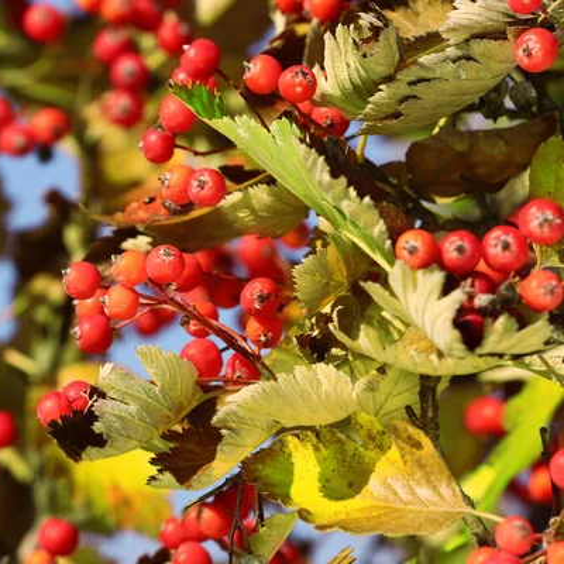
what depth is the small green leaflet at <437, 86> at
34.7 centimeters
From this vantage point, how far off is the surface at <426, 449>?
34.9 centimeters
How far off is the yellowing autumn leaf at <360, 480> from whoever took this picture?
35.6 centimeters
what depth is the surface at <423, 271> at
32.5 centimeters
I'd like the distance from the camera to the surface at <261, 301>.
37.3 centimeters
